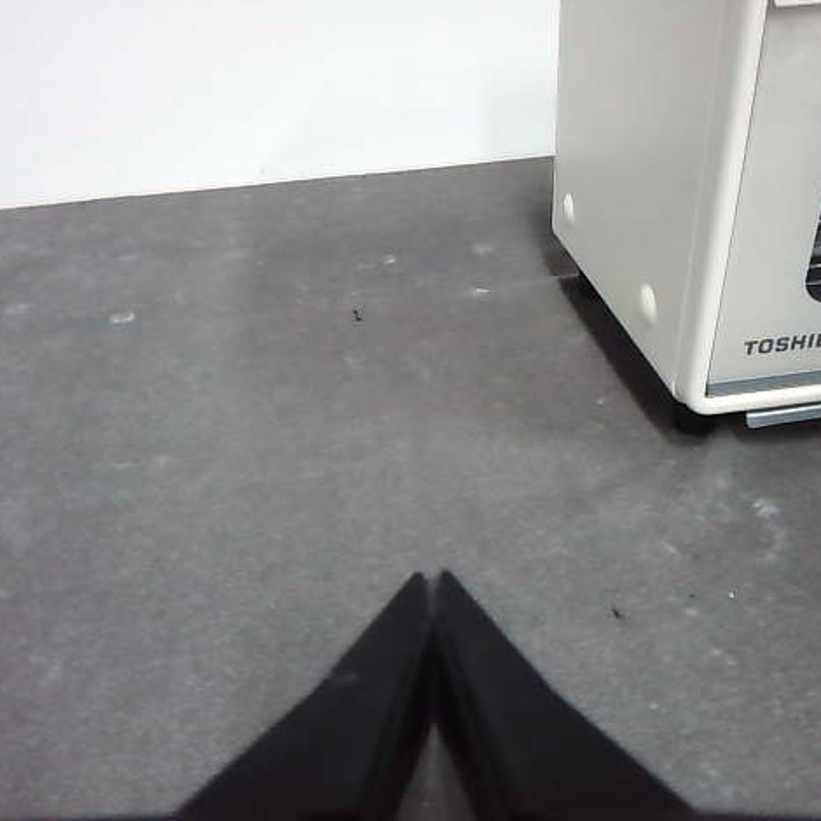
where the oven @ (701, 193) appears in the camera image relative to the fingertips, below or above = above
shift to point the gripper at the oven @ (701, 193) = right by 9.4 centimeters, up by 4.2 centimeters
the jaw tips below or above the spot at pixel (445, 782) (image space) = above
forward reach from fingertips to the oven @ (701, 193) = 18.5 centimeters
